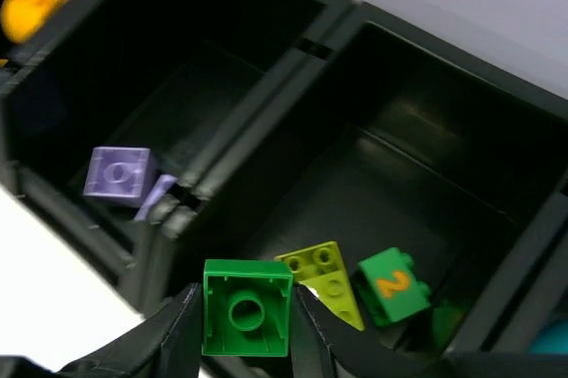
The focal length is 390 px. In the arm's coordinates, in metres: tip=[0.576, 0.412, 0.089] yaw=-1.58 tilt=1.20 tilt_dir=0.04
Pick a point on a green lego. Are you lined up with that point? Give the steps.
Green lego: at (247, 317)
Spot straight below the gripper: (245, 292)
Error right in the picture ≈ 0.001 m
Error up in the picture ≈ -0.010 m
Picture right, in the arm's axes = (cos(yaw), sin(yaw)) = (cos(-1.58), sin(-1.58)) = (-0.009, -1.000)
Picture up, in the arm's axes = (-sin(yaw), cos(yaw)) = (1.000, -0.009)
Move = error right × picture right + error up × picture up = 0.001 × (-0.009, -1.000) + (-0.010) × (1.000, -0.009) = (-0.010, -0.001) m
Goal = tip + move = (0.576, 0.412) + (-0.010, -0.001) = (0.566, 0.411) m
Length of the move = √((-0.010)² + (-0.001)²) = 0.010 m
Lined up (within 0.02 m)? 0.010 < 0.02, so yes
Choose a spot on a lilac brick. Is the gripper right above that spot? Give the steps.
Lilac brick: at (119, 172)
Spot straight below the gripper: (245, 292)
Error right in the picture ≈ -0.081 m
Error up in the picture ≈ 0.082 m
Picture right, in the arm's axes = (cos(yaw), sin(yaw)) = (cos(-1.58), sin(-1.58)) = (-0.009, -1.000)
Picture up, in the arm's axes = (-sin(yaw), cos(yaw)) = (1.000, -0.009)
Move = error right × picture right + error up × picture up = -0.081 × (-0.009, -1.000) + 0.082 × (1.000, -0.009) = (0.083, 0.080) m
Goal = tip + move = (0.576, 0.412) + (0.083, 0.080) = (0.659, 0.492) m
Length of the move = √(0.083² + 0.080²) = 0.115 m
Lined up (within 0.02 m)? 0.115 ≥ 0.02, so no
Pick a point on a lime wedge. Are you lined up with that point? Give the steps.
Lime wedge: at (324, 281)
Spot straight below the gripper: (245, 292)
Error right in the picture ≈ 0.034 m
Error up in the picture ≈ 0.015 m
Picture right, in the arm's axes = (cos(yaw), sin(yaw)) = (cos(-1.58), sin(-1.58)) = (-0.009, -1.000)
Picture up, in the arm's axes = (-sin(yaw), cos(yaw)) = (1.000, -0.009)
Move = error right × picture right + error up × picture up = 0.034 × (-0.009, -1.000) + 0.015 × (1.000, -0.009) = (0.015, -0.034) m
Goal = tip + move = (0.576, 0.412) + (0.015, -0.034) = (0.591, 0.378) m
Length of the move = √(0.015² + (-0.034)²) = 0.037 m
Lined up (within 0.02 m)? 0.037 ≥ 0.02, so no
